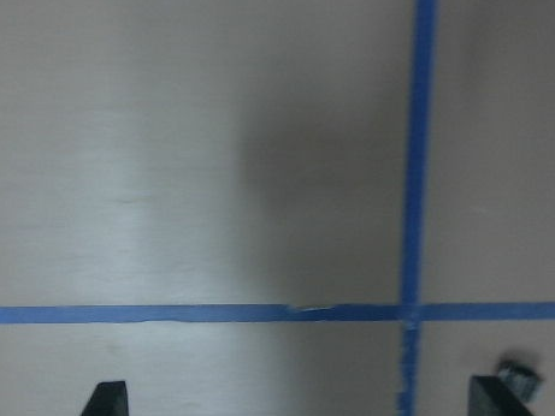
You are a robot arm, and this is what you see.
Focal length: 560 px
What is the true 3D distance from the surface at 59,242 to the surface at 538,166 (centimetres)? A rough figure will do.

25 cm

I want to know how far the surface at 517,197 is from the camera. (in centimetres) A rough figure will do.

29 cm

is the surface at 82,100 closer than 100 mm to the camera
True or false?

False

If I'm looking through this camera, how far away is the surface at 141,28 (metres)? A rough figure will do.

0.27 m

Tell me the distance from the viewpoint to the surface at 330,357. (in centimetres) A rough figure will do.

31 cm

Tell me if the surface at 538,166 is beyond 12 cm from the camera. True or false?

True

